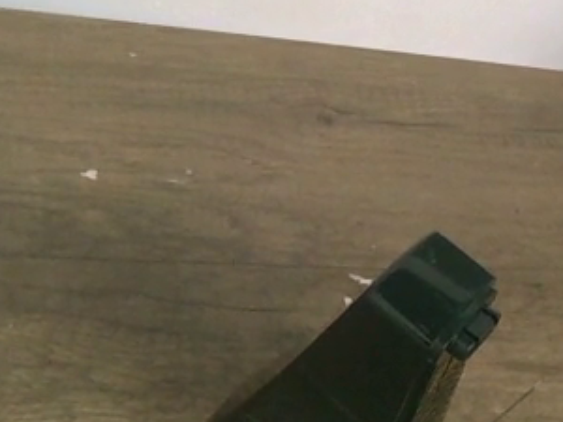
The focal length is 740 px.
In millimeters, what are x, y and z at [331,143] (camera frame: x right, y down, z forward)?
(36, -49, 536)

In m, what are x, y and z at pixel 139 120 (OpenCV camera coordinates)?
(-0.098, -0.062, 0.513)

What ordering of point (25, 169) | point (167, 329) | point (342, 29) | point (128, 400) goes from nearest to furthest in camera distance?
point (128, 400) → point (167, 329) → point (25, 169) → point (342, 29)

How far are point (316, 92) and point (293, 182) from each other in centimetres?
10.0

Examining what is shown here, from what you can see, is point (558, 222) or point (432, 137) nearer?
point (558, 222)

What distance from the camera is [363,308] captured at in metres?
0.21

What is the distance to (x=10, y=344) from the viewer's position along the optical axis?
0.39 m

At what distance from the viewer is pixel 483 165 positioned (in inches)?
21.74

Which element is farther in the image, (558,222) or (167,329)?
(558,222)

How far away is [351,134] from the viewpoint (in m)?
0.55

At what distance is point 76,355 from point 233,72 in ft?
0.86

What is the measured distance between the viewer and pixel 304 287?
0.45m

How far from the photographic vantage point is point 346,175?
517mm

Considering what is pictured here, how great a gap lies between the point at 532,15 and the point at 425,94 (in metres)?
0.12

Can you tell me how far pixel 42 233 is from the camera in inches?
17.26

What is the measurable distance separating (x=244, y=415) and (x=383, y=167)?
0.961 feet

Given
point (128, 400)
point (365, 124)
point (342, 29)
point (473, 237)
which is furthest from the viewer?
point (342, 29)

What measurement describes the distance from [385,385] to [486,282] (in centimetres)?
4.3

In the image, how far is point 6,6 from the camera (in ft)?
1.86

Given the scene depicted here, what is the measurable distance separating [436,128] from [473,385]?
0.720 feet

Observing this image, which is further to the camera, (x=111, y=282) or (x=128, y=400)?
(x=111, y=282)

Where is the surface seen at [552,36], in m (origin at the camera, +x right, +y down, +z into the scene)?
(0.235, -0.151, 0.630)

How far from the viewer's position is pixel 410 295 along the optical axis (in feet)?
0.69
